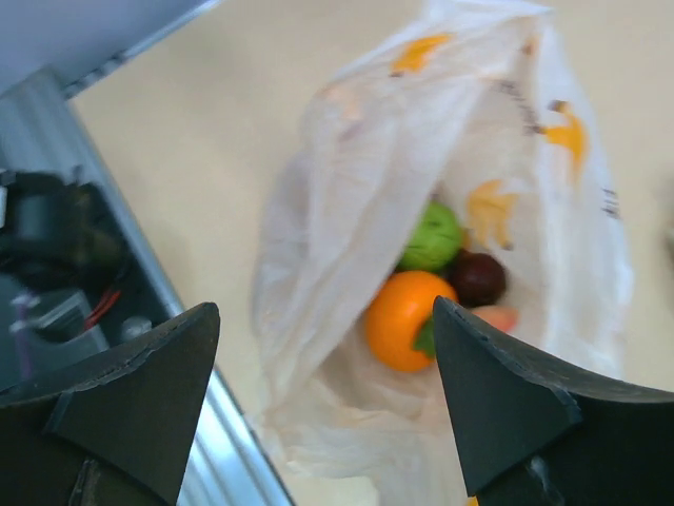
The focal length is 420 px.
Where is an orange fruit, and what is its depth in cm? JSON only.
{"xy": [405, 318], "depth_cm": 32.1}
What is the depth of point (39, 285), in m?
0.336
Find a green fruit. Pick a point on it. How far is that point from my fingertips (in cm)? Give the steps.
Where the fingertips would meet: pixel (324, 310), depth ~ 14.9 cm
Green fruit: pixel (432, 239), depth ~ 34.2 cm
Ahead = object depth - fingertip depth = 34.2 - 14.9 = 19.3 cm
Right of the fingertips ~ 8.2 cm
Down from the fingertips ~ -3.3 cm
Distance = sqrt(ahead**2 + right**2 + down**2) = sqrt(19.3**2 + 8.2**2 + (-3.3)**2) = 21.2 cm
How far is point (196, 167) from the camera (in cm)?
46.4
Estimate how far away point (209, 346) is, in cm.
13.8
